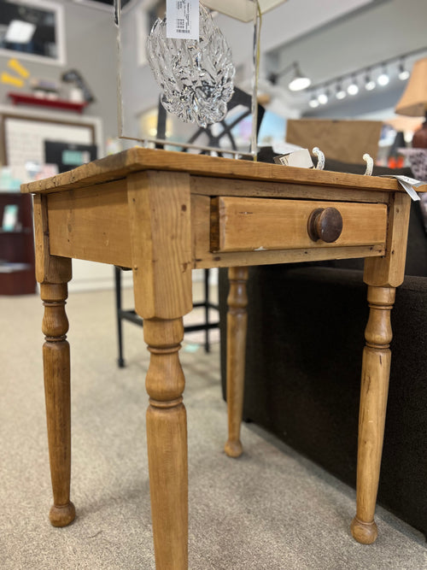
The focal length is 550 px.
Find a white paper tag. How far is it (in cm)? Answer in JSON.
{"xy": [407, 185], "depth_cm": 90.0}
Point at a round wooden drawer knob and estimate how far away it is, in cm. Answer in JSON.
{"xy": [324, 225], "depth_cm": 82.4}
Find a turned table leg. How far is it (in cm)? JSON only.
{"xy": [377, 364], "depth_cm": 97.0}
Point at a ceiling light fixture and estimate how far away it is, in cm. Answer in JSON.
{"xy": [295, 79], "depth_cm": 489.4}
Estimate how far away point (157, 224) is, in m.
0.696
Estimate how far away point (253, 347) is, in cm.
136.5
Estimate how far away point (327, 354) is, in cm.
114.7
